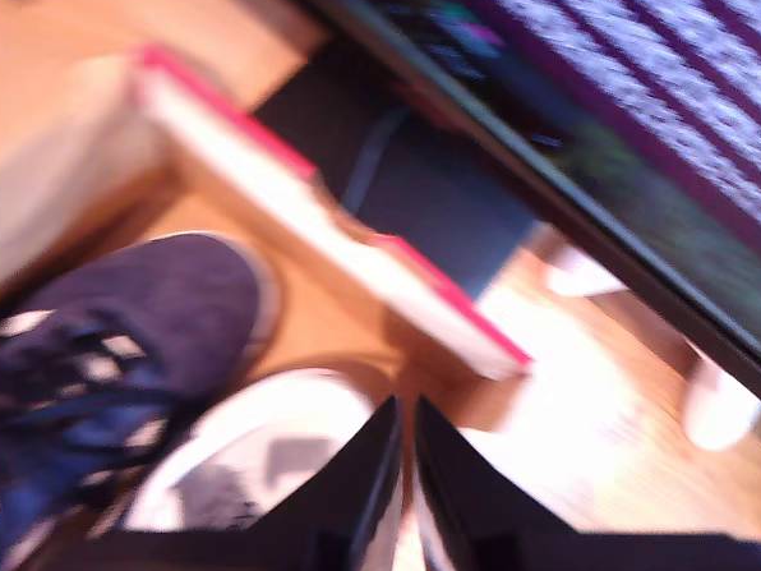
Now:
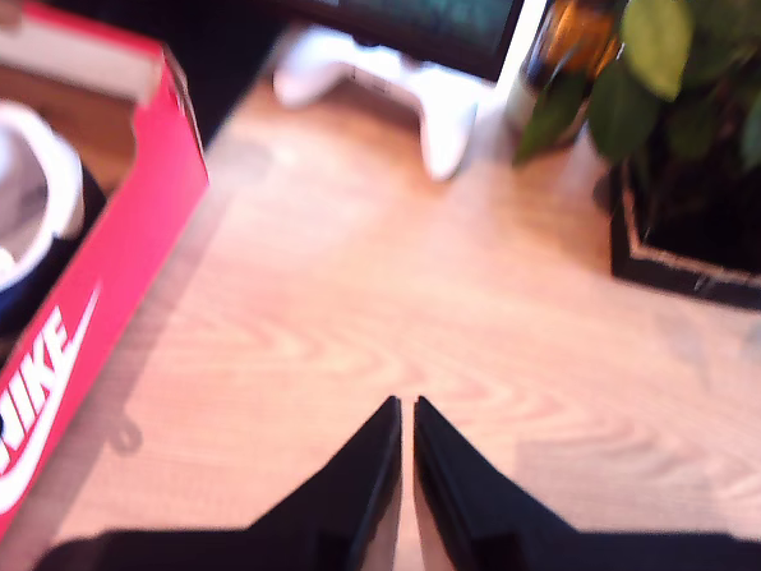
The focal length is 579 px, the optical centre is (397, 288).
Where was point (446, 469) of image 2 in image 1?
on the gripper
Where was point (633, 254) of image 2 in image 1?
out of view
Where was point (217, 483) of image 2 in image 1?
out of view
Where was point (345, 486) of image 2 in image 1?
on the gripper
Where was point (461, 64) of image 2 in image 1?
out of view
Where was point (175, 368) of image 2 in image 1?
out of view
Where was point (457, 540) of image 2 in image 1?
on the gripper
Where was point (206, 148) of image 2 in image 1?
hidden
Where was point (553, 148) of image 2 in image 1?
out of view
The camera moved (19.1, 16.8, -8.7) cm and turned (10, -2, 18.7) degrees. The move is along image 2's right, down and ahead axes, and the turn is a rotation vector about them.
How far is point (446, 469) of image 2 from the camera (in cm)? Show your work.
Same point in image 1: it moves with the camera, so can't triangulate
Estimated depth ≈ 9.5 cm
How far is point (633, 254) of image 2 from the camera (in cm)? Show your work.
Same point in image 1: out of view, so can't triangulate
Estimated depth ≈ 38.0 cm
